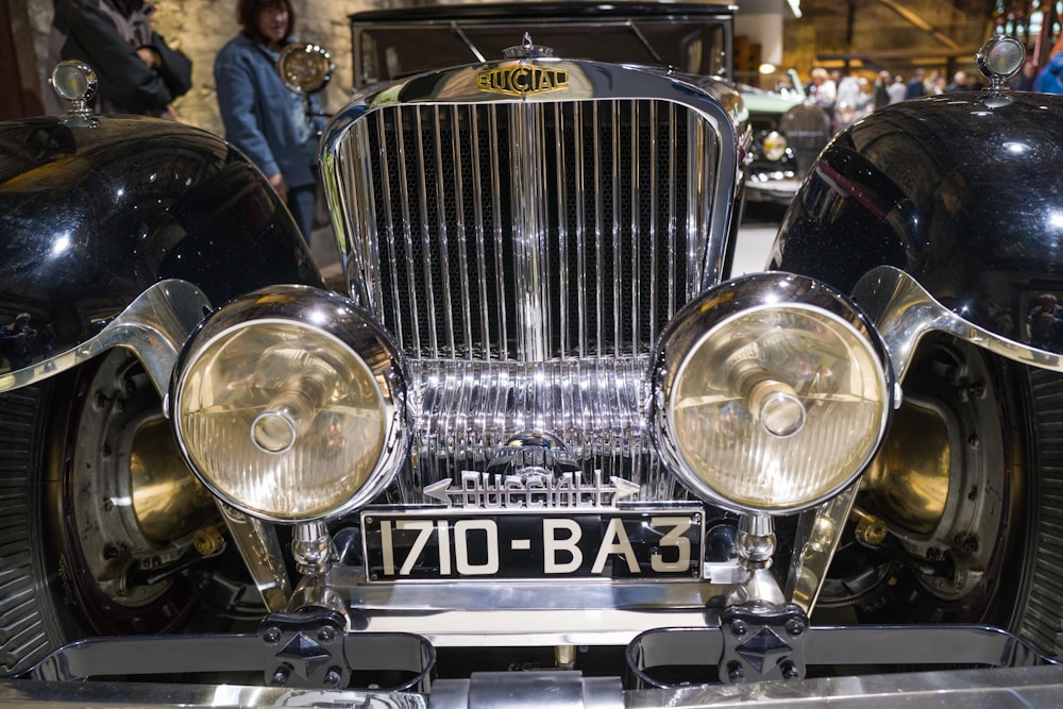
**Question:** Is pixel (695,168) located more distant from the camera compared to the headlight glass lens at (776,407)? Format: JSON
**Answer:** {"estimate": true}

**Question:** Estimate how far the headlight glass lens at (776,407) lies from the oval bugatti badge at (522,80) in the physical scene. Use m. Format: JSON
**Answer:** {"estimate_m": 0.63}

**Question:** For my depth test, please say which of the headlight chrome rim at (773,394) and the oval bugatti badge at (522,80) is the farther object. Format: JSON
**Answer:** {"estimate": "oval bugatti badge"}

